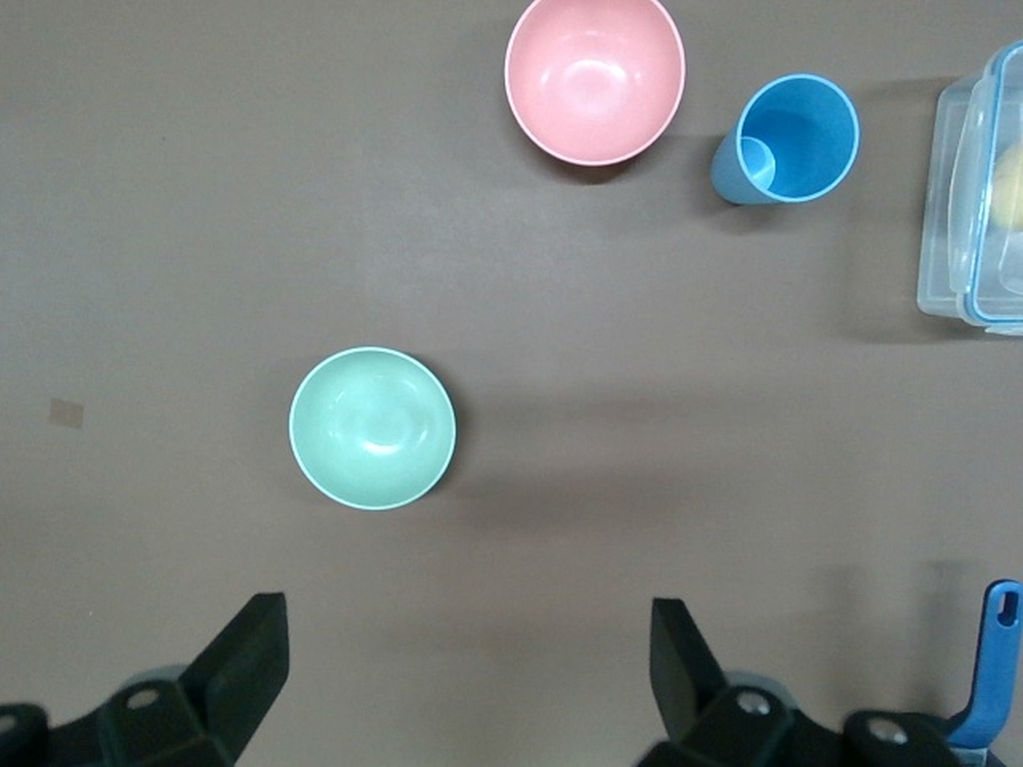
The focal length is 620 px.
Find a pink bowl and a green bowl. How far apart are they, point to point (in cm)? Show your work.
Pink bowl: pixel (595, 71), depth ~ 49.8 cm
Green bowl: pixel (371, 424), depth ~ 55.0 cm
Offset across the image ~ 34.7 cm
Depth offset = 55.0 - 49.8 = 5.2 cm
Straight-line distance = sqrt(offset across the image**2 + depth offset**2) = sqrt(34.7**2 + 5.2**2) = 35.1 cm
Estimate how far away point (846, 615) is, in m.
0.58
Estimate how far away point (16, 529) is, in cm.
57.4
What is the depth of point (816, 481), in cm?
56.1
